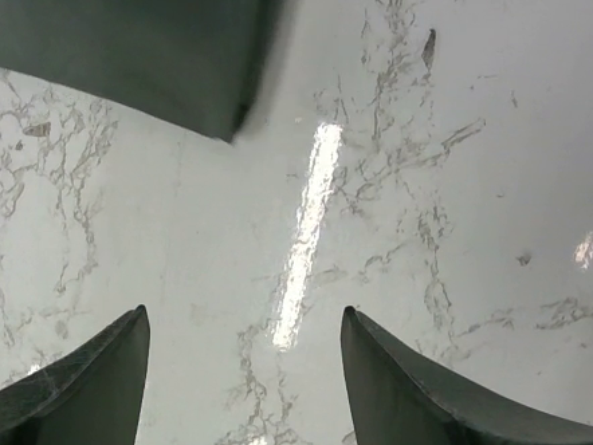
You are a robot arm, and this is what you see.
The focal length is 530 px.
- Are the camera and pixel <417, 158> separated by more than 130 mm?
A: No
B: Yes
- B
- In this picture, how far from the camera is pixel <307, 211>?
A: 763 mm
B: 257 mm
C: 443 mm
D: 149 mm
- B
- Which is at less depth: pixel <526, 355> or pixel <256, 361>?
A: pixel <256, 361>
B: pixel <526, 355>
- B
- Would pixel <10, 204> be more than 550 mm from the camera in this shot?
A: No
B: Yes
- A
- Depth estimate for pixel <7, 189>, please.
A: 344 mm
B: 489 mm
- A
